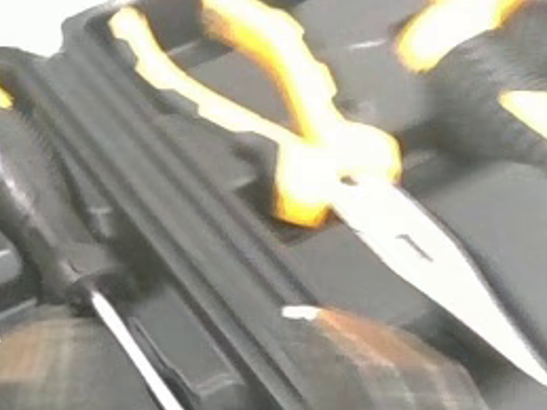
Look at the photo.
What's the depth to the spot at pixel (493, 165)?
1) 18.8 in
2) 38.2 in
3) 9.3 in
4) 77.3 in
3)
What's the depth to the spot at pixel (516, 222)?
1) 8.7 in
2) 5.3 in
1)
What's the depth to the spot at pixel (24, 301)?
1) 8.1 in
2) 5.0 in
1)
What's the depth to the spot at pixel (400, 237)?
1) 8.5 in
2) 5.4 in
1)
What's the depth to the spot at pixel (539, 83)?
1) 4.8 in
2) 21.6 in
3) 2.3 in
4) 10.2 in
4)
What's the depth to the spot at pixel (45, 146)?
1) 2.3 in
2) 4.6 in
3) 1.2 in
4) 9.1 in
4)
